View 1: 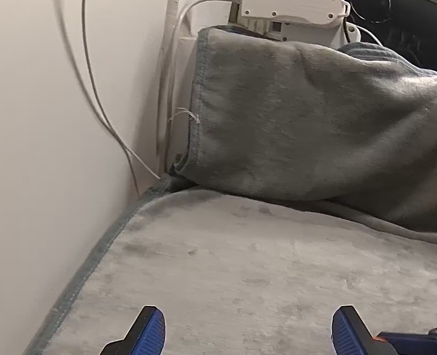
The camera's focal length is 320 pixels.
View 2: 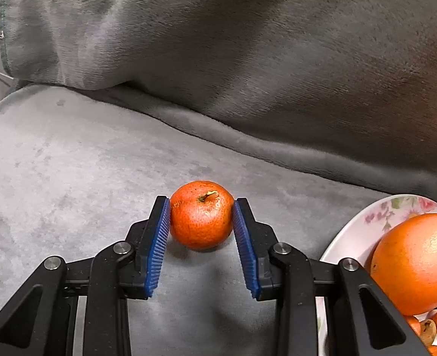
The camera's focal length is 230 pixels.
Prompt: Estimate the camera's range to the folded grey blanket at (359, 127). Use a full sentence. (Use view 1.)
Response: The folded grey blanket at (359, 127) sits 33.4 centimetres from the camera.

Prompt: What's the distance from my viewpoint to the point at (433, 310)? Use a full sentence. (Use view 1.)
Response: Relative to the camera, the point at (433, 310) sits at a depth of 24.9 centimetres.

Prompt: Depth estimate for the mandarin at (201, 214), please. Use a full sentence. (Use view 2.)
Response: Relative to the camera, the mandarin at (201, 214) sits at a depth of 11.3 centimetres.

